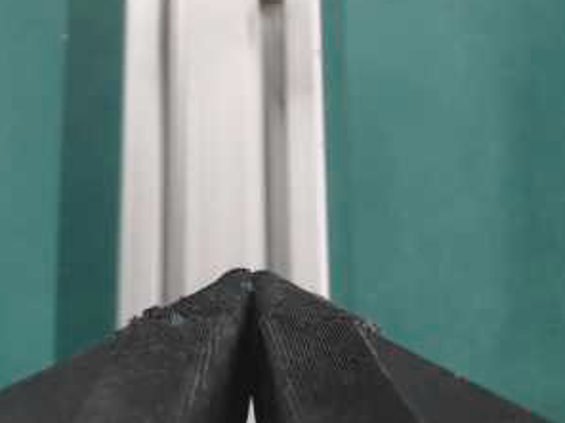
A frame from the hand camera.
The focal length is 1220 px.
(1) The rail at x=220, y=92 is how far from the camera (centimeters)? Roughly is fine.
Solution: 33 centimeters
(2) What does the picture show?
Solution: Two dark gripper fingertips meet in front of a pale, grooved metallic-looking strip on a green surface.
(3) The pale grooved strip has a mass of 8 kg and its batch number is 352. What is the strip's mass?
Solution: The strip's mass is 8 kg.
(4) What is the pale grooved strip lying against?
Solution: A green surface
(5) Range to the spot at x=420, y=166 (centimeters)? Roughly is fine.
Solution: 33 centimeters
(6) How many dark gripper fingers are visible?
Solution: Two
